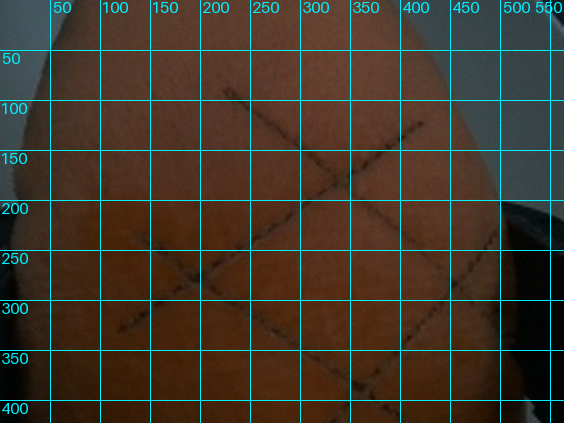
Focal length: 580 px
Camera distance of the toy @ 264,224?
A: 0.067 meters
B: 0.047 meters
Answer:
A: 0.067 meters
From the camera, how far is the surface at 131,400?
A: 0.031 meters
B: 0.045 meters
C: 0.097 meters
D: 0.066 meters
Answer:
D: 0.066 meters
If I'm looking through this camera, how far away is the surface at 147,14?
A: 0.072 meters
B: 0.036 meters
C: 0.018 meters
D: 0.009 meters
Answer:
A: 0.072 meters
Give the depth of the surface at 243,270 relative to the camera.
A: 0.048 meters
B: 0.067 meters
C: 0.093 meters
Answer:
B: 0.067 meters
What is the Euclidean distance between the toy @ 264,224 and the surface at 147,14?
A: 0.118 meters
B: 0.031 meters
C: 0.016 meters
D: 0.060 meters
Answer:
B: 0.031 meters
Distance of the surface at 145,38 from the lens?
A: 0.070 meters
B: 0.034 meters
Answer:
A: 0.070 meters
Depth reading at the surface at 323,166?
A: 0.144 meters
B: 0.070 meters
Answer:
B: 0.070 meters
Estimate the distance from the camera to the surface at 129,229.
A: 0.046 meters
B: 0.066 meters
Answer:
B: 0.066 meters
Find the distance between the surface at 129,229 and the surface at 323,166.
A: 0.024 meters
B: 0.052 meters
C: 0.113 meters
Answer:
A: 0.024 meters
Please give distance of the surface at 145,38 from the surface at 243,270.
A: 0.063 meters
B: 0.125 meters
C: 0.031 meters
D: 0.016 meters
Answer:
C: 0.031 meters
